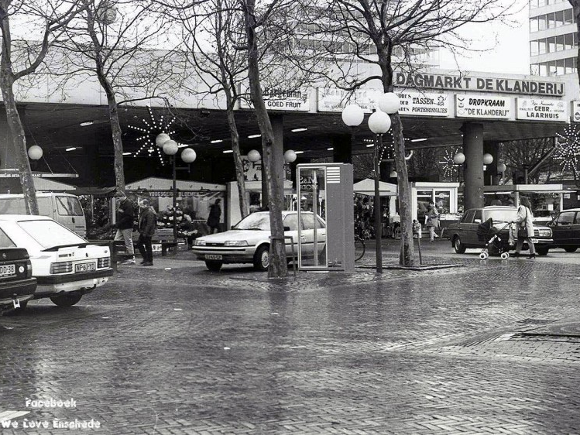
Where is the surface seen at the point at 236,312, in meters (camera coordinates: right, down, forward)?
(-0.79, 1.40, 12.75)

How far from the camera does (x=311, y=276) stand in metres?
18.9

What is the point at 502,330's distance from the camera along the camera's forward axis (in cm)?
1084

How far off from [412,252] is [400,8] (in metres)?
6.50

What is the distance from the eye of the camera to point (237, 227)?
22.4 meters

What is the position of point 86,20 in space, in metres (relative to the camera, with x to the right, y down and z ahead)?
(-6.00, -5.80, 25.43)

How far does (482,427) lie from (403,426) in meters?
0.52

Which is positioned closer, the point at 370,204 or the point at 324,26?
the point at 324,26

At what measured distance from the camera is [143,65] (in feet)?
91.1

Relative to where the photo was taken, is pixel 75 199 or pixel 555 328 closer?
pixel 555 328

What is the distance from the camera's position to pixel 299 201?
63.4 feet

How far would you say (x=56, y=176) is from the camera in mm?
30998

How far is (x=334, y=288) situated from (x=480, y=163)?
22.5 meters

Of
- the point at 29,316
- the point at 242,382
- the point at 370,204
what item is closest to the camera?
the point at 242,382

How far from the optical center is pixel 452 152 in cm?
6649

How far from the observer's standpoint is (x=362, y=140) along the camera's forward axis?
1862 inches

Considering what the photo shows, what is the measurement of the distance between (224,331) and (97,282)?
12.0 ft

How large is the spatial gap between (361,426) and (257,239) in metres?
15.3

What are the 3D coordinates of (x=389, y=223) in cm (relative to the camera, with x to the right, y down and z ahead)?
(498, 29, 4346)

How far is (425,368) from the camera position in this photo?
8115mm

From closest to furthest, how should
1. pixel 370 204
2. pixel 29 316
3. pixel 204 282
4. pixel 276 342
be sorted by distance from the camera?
pixel 276 342
pixel 29 316
pixel 204 282
pixel 370 204

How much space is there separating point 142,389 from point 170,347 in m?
2.34

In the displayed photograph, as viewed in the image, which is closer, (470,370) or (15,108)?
(470,370)
